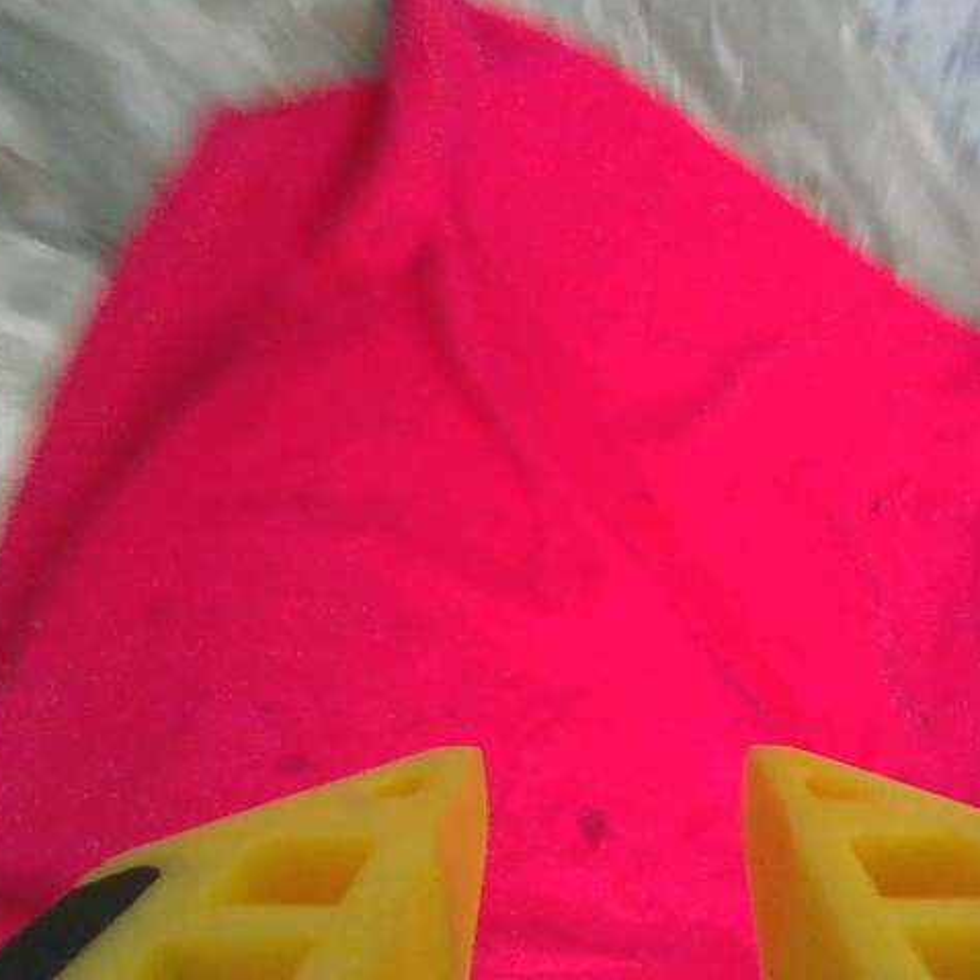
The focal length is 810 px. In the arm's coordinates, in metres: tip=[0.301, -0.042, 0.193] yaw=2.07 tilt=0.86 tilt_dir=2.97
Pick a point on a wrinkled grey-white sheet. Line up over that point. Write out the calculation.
Wrinkled grey-white sheet: pixel (70, 99)
Going straight down, the gripper lands at: (264, 701)
Offset right in the picture: about -0.066 m
Offset up in the picture: about 0.169 m
Picture right, in the arm's axes = (cos(yaw), sin(yaw)) = (cos(2.07), sin(2.07)) = (-0.479, 0.878)
Picture up, in the arm's axes = (-sin(yaw), cos(yaw)) = (-0.878, -0.479)
Move = offset right * picture right + offset up * picture up = -0.066 * (-0.479, 0.878) + 0.169 * (-0.878, -0.479) = (-0.117, -0.139) m
Goal = tip + move = (0.301, -0.042) + (-0.117, -0.139) = (0.184, -0.181) m
Length of the move = sqrt((-0.117)^2 + (-0.139)^2) = 0.182 m
Lined up before the move (within 0.02 m)? 0.182 >= 0.02, so no
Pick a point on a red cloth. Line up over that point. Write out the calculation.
Red cloth: pixel (480, 421)
Going straight down, the gripper lands at: (264, 701)
Offset right in the picture: about 0.066 m
Offset up in the picture: about 0.095 m
Picture right, in the arm's axes = (cos(yaw), sin(yaw)) = (cos(2.07), sin(2.07)) = (-0.479, 0.878)
Picture up, in the arm's axes = (-sin(yaw), cos(yaw)) = (-0.878, -0.479)
Move = offset right * picture right + offset up * picture up = 0.066 * (-0.479, 0.878) + 0.095 * (-0.878, -0.479) = (-0.115, 0.012) m
Goal = tip + move = (0.301, -0.042) + (-0.115, 0.012) = (0.186, -0.030) m
Length of the move = sqrt((-0.115)^2 + 0.012^2) = 0.116 m
Lined up before the move (within 0.02 m)? 0.116 >= 0.02, so no
